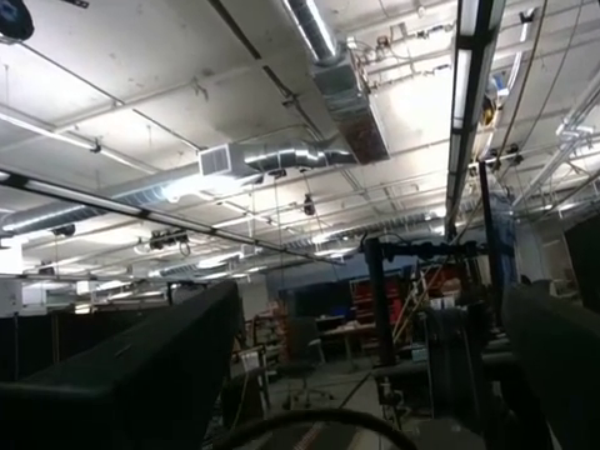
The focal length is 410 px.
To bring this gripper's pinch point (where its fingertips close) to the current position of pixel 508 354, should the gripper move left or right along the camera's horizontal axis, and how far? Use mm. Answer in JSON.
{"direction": "right", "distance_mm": 527}

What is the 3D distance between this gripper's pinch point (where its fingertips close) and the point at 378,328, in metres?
1.193

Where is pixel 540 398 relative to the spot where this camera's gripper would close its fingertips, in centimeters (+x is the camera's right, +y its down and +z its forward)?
(3.4, 1.9, -2.3)

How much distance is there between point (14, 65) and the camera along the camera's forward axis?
2.743 meters

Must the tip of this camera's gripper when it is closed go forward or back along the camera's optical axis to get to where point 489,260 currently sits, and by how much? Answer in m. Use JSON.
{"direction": "forward", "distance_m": 0.908}

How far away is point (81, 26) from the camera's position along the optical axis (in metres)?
2.516

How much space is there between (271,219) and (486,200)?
453.4 cm

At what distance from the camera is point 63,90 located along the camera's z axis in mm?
3008

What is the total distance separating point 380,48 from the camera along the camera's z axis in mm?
2870

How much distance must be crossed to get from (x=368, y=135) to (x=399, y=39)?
2.883 feet

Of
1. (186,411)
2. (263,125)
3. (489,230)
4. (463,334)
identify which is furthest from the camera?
(263,125)

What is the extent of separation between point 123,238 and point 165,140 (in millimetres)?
2031

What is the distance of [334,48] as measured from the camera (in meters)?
2.485

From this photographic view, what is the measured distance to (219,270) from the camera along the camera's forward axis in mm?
5345

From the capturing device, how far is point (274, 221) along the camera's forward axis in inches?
215.21

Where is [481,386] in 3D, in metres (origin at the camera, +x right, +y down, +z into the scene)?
(0.159, 0.142, 0.338)

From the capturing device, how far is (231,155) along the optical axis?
148.26 inches

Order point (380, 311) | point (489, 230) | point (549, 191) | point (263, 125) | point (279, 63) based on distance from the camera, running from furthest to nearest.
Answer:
point (549, 191) > point (263, 125) > point (279, 63) > point (380, 311) > point (489, 230)

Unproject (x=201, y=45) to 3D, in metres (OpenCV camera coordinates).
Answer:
(-0.646, -1.192, 2.755)

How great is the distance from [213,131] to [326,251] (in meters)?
2.363

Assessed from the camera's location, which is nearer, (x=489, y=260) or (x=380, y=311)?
(x=489, y=260)

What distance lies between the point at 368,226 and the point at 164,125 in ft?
9.783

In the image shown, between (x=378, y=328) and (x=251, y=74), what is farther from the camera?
(x=251, y=74)

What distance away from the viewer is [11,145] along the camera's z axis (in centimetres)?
352.1

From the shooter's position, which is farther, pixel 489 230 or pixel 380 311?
pixel 380 311

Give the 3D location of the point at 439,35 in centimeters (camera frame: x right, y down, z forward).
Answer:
(99.8, -135.6, 281.6)

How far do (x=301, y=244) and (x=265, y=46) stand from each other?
9.824ft
